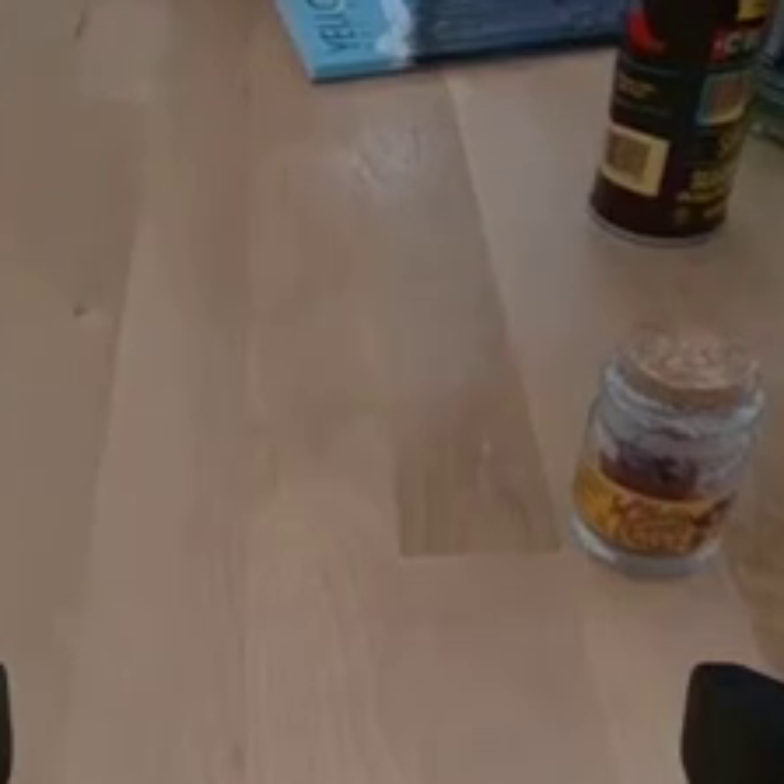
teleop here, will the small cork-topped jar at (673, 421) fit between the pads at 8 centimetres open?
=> Yes.
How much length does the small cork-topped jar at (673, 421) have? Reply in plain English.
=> The physical length of the small cork-topped jar at (673, 421) comes to roughly 6.2 centimetres.
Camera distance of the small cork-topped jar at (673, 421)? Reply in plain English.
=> The small cork-topped jar at (673, 421) is at a depth of 26.2 centimetres.
